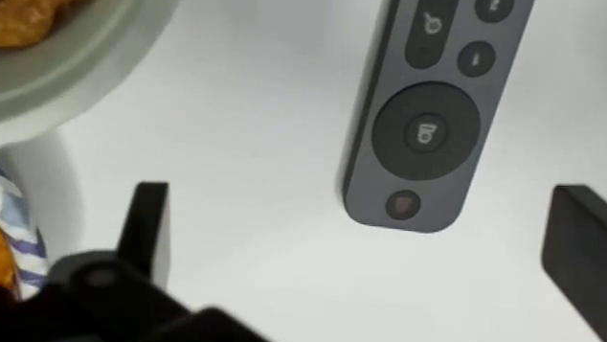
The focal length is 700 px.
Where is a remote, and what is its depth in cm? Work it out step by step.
Pixel: (456, 39)
Edge pixels: (380, 11), (515, 56)
Size in the image = √((515 − 380)² + (56 − 11)²) = 142 px
Actual size ≈ 5.1 cm
Distance from the camera = focal length × actual size ÷ size in the image = 700 × 5.1 ÷ 142 = 25.1 cm
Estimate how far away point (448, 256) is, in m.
0.286
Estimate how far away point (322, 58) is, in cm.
24.8
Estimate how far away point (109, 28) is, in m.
0.190
